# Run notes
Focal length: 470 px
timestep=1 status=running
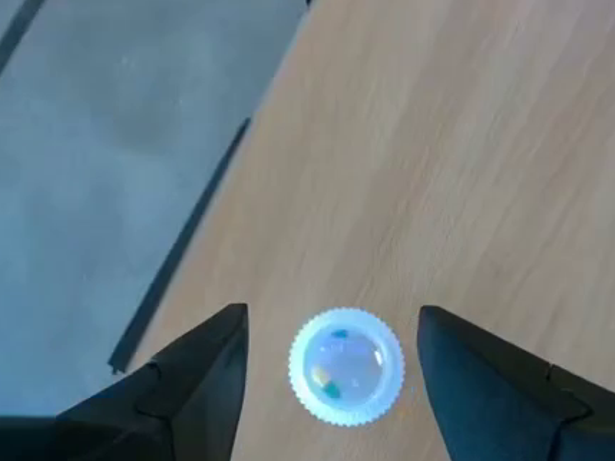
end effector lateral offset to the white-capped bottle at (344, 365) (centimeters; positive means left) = -0.7
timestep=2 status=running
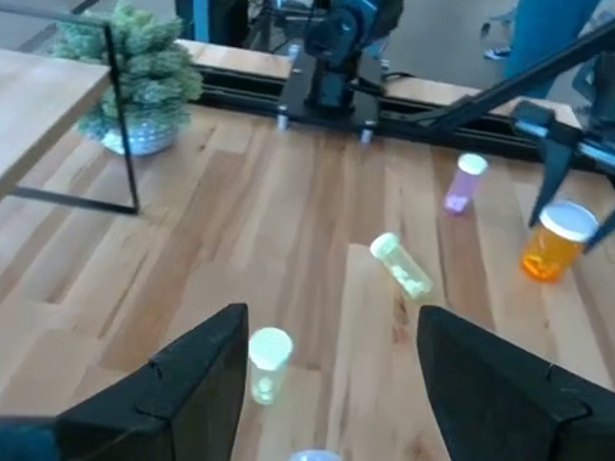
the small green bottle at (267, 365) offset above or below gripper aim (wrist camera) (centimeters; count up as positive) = -11.0
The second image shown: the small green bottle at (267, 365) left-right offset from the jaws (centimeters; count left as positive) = 3.1
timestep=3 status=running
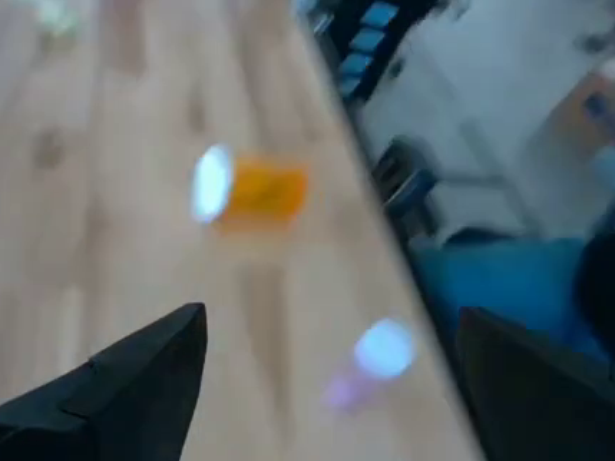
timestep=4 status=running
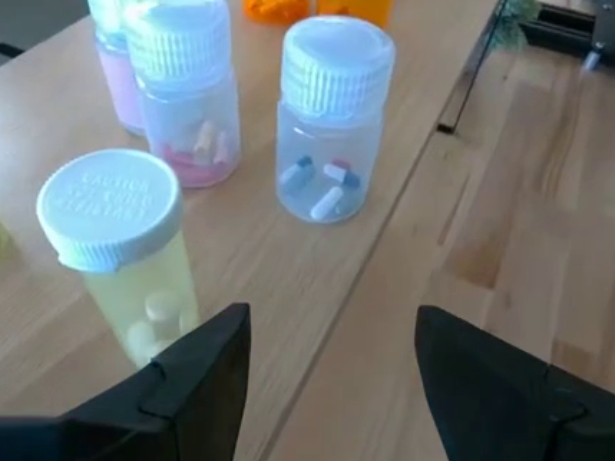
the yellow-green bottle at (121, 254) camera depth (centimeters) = 8.6
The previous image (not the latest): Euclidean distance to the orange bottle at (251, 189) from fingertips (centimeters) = 21.9
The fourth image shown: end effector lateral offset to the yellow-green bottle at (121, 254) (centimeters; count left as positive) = 4.3
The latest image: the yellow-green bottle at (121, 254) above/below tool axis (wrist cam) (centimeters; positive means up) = 2.5
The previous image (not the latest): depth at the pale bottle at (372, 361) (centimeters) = 23.1
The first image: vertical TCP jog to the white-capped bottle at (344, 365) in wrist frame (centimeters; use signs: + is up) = -5.1
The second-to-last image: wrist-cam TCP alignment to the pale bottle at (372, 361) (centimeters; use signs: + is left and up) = [-2.5, -7.7]
